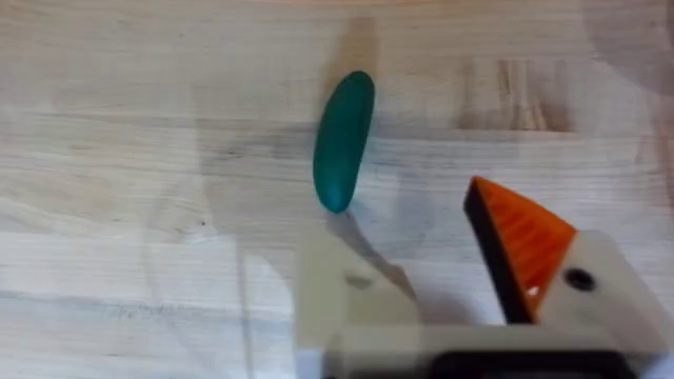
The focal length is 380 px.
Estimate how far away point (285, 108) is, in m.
0.282
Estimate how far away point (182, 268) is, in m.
0.284
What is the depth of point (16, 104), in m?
0.304
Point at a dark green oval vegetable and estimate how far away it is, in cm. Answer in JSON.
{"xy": [348, 114], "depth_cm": 24.0}
